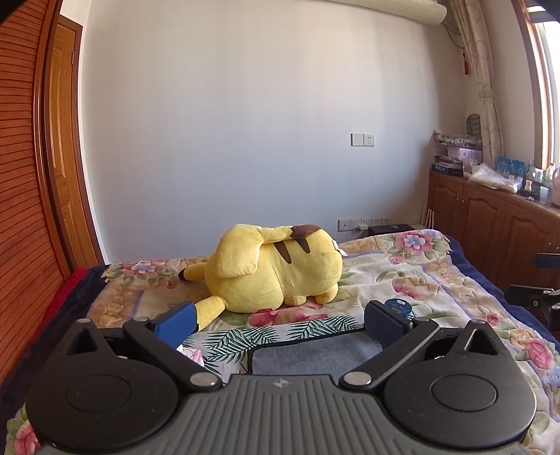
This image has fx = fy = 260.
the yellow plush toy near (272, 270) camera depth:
65.8 cm
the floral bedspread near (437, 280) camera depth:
74.3 cm
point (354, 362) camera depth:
46.1 cm
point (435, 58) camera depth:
130.0 cm
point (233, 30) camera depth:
115.0 cm
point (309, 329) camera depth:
57.3 cm
